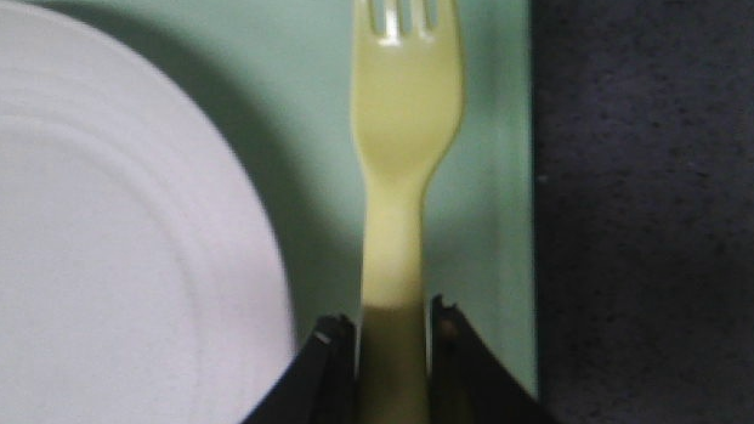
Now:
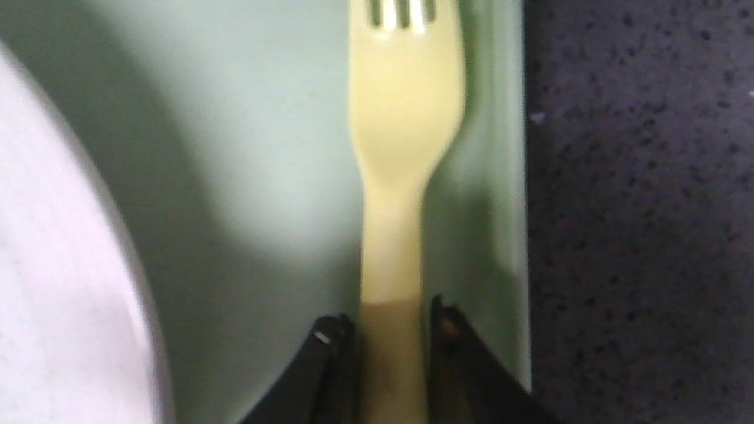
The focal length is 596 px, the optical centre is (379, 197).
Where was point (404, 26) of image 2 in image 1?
moved
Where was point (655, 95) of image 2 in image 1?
[623, 165]
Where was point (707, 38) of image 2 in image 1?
[657, 128]
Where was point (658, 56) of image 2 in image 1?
[624, 139]
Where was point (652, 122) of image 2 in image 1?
[622, 183]
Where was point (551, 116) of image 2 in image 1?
[552, 177]
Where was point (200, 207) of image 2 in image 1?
[309, 232]
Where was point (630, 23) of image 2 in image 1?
[605, 118]
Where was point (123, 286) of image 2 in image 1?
[266, 275]
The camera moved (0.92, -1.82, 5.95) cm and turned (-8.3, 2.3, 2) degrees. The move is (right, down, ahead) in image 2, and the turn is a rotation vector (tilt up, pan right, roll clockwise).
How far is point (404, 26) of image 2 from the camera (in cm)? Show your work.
Match in image 1: it moved, so can't triangulate
Estimated depth ~ 11.8 cm
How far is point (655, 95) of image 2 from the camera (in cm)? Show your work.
Match in image 1: (623, 165)
Lens distortion: small
With the camera's turn undone = (623, 165) rotated by (8.3, -2.3, -2) degrees = (597, 70)
Shift in x = 597 - 655 = -58 px
Pixels from centre = 597 - 379 = 218 px
Depth = (focal length * move right - pixels from centre * move ahead) / shift = (596 * 0.92 - 218 * 5.95) / (-58) = (548.32 - 1297.1) / (-58) = -748.78 / (-58) = 12.9 cm
